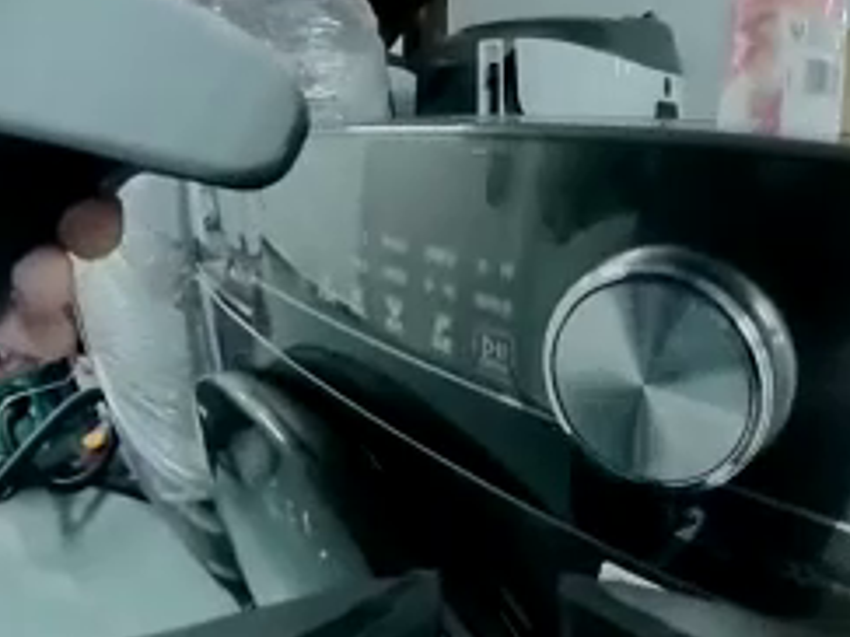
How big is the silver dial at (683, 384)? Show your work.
Physical span ≈ 6.3 cm
Opposite edges: (579, 280), (755, 456)
Span in pixels = √((755 − 579)² + (456 − 280)²) = 249 px
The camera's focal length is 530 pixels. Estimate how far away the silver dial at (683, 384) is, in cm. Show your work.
Distance from the camera = focal length × physical span ÷ span in pixels = 530 × 6.3 ÷ 249 = 13.4 cm
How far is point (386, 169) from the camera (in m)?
0.20
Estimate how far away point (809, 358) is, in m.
0.12
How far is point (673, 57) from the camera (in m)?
1.23
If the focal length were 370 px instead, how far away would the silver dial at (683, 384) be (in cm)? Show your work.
Distance from the camera = focal length × physical span ÷ span in pixels = 370 × 6.3 ÷ 249 = 9.4 cm
